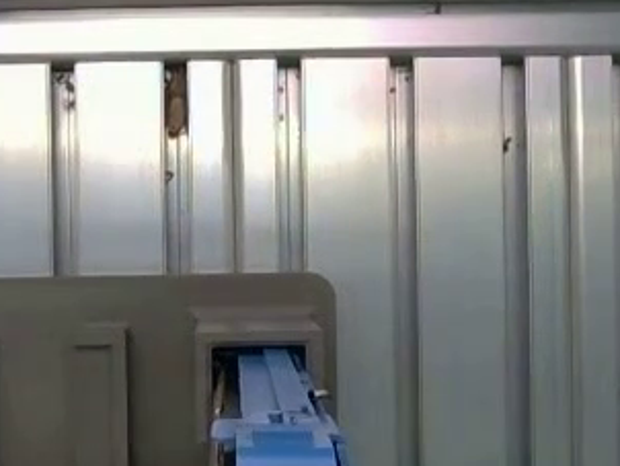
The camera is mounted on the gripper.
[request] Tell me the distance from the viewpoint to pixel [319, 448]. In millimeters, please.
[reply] 143mm.
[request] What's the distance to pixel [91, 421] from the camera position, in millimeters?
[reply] 263mm.
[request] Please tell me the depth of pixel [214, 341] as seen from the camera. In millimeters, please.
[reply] 239mm.
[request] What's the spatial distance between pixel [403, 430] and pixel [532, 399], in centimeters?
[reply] 5cm.
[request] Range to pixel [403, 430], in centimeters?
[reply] 29cm.
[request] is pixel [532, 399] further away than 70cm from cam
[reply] No.
